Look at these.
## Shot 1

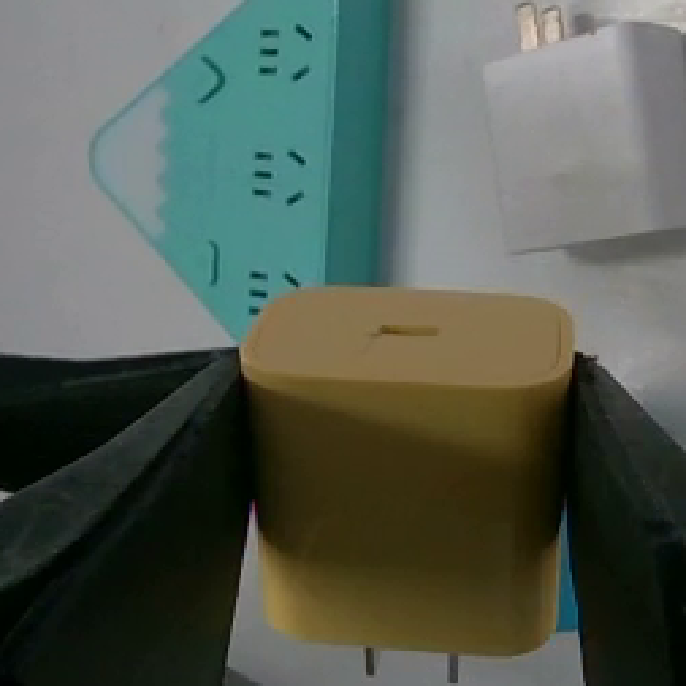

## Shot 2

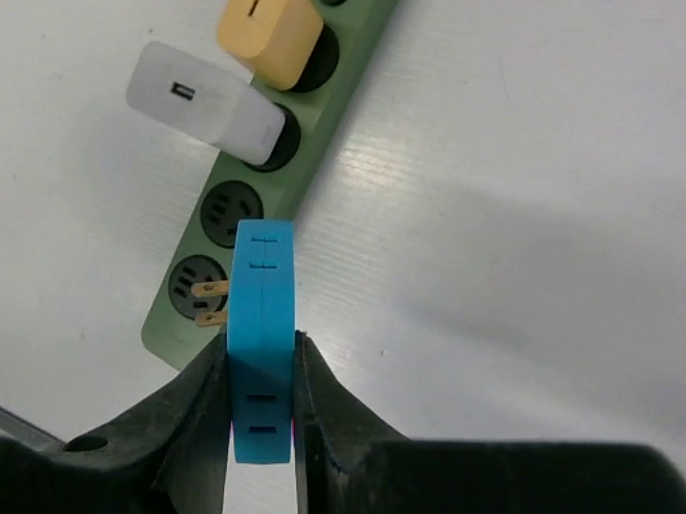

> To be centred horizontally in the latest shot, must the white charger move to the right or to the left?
Right.
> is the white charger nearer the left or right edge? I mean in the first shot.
Right.
